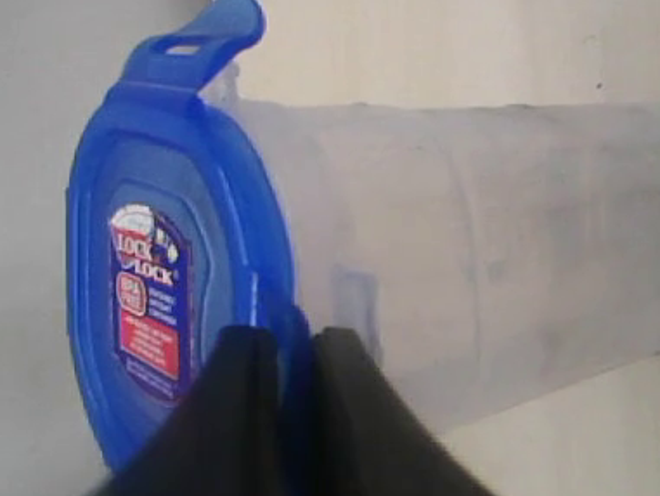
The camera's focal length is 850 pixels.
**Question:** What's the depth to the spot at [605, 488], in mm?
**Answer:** The z-distance from the camera to the spot at [605, 488] is 310 mm.

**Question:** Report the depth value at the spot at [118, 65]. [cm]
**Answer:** The spot at [118, 65] lies at roughly 48.1 cm from the camera.

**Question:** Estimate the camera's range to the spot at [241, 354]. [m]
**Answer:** The distance between the lens and the spot at [241, 354] is 0.105 m.

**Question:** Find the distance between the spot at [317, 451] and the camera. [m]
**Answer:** The spot at [317, 451] sits 0.093 m from the camera.

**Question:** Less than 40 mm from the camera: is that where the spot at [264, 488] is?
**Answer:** No

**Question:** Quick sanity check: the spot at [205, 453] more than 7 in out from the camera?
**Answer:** No

